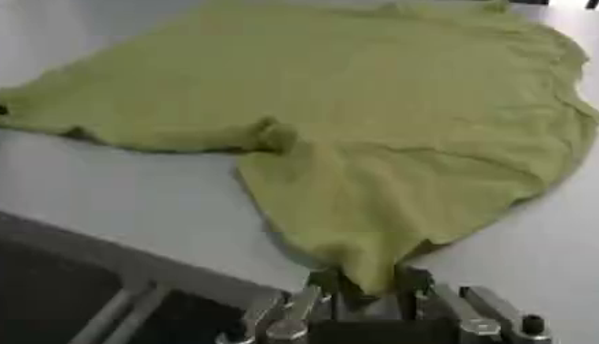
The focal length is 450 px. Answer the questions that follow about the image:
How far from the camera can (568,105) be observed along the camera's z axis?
34.6 centimetres

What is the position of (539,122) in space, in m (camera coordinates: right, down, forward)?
(0.186, -0.039, 0.330)

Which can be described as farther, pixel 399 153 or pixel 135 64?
pixel 135 64

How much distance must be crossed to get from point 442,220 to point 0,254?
155.0 centimetres

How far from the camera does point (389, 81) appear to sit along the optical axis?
1.395 ft

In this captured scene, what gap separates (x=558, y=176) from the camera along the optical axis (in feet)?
0.917

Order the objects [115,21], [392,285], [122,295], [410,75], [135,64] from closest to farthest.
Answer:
[392,285], [410,75], [135,64], [115,21], [122,295]

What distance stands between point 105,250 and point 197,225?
0.053 meters

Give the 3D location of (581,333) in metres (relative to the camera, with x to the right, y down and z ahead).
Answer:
(0.128, 0.073, 0.187)

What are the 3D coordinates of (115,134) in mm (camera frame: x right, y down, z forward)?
(-143, -29, 377)

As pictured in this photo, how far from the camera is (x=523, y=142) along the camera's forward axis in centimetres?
30.6

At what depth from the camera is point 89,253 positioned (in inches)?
11.27

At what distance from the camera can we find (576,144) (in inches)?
11.96

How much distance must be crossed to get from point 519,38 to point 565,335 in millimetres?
406

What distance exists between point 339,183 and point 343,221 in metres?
0.032

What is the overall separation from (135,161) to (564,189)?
0.299 m

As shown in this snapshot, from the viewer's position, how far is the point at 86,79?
0.486 metres

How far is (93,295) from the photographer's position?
1257mm

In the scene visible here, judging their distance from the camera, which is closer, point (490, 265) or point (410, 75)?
point (490, 265)

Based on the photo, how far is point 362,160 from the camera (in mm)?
302

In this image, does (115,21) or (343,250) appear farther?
(115,21)

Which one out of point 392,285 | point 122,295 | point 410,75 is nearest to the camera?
point 392,285

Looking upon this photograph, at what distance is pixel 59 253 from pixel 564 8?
2.141 feet
